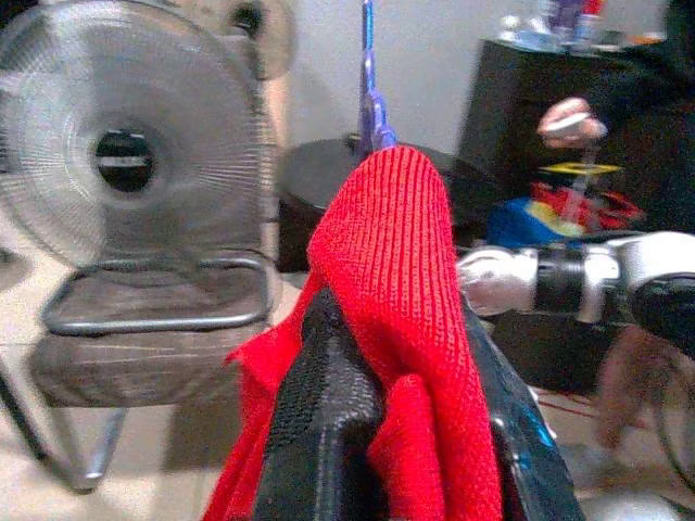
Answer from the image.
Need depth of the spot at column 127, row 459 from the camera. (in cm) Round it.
I'd estimate 101 centimeters.
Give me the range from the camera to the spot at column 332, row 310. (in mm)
Roughly 69 millimeters.
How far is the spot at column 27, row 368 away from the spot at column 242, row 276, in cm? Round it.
Roughly 43 centimeters in a straight line.
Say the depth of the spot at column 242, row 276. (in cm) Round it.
Close to 102 centimeters.
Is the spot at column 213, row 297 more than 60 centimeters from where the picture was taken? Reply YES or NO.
YES
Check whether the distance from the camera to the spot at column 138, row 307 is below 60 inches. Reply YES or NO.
YES
